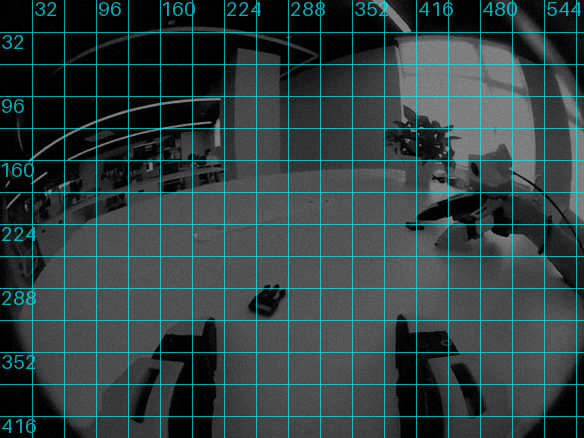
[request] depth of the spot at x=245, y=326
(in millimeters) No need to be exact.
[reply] 110 mm
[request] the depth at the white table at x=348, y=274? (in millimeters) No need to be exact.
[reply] 162 mm
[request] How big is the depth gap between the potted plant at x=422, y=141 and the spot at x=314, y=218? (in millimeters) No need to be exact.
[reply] 302 mm
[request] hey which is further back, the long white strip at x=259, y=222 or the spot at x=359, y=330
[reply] the long white strip at x=259, y=222
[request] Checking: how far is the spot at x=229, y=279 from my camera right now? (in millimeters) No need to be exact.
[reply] 156 mm
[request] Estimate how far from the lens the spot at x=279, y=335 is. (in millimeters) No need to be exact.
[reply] 105 mm
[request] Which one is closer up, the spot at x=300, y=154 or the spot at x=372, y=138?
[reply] the spot at x=372, y=138
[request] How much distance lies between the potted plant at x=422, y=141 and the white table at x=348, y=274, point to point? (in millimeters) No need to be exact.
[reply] 724 mm
